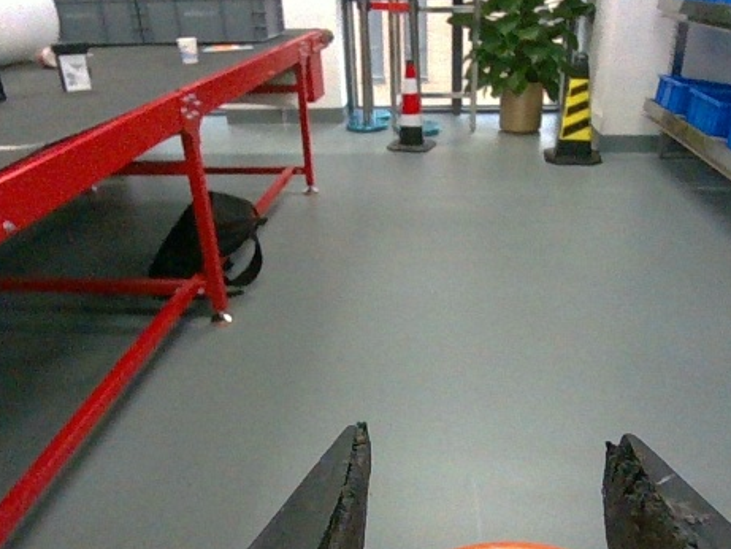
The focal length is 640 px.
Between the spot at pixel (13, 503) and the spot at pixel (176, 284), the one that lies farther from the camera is the spot at pixel (176, 284).
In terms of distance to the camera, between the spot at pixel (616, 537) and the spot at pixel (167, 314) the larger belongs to the spot at pixel (167, 314).
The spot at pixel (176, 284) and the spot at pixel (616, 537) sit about 2.25 metres from each other.
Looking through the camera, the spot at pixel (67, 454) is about 1.49 metres away.
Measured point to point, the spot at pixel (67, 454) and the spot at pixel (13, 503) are 0.17 metres apart.
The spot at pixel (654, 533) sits 0.07 metres from the camera.
